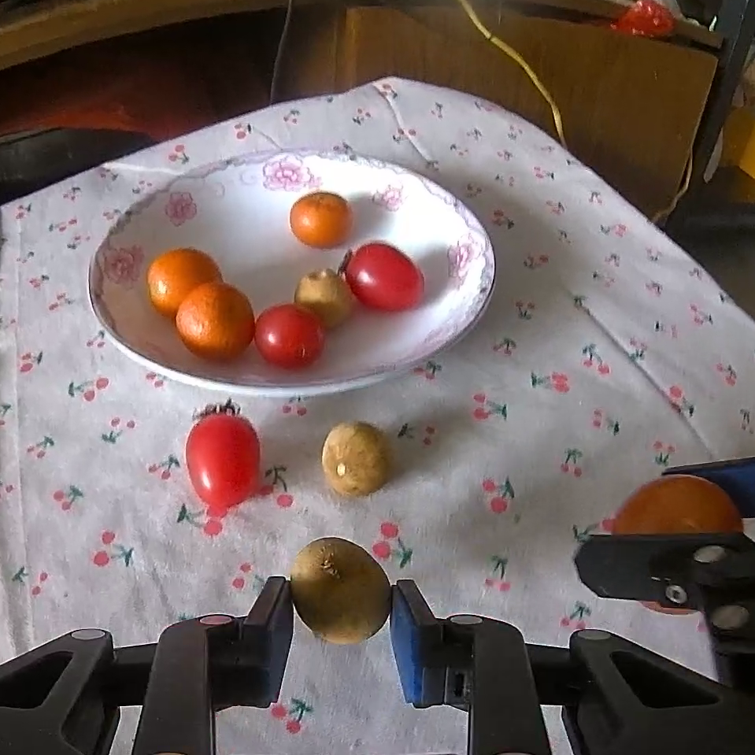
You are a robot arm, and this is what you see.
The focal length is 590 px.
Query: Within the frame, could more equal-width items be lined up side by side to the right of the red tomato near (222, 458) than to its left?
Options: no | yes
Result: yes
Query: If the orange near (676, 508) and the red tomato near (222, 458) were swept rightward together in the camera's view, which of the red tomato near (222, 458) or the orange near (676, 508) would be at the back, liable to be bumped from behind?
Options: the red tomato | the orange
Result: the red tomato
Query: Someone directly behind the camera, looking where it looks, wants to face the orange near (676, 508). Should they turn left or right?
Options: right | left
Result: right
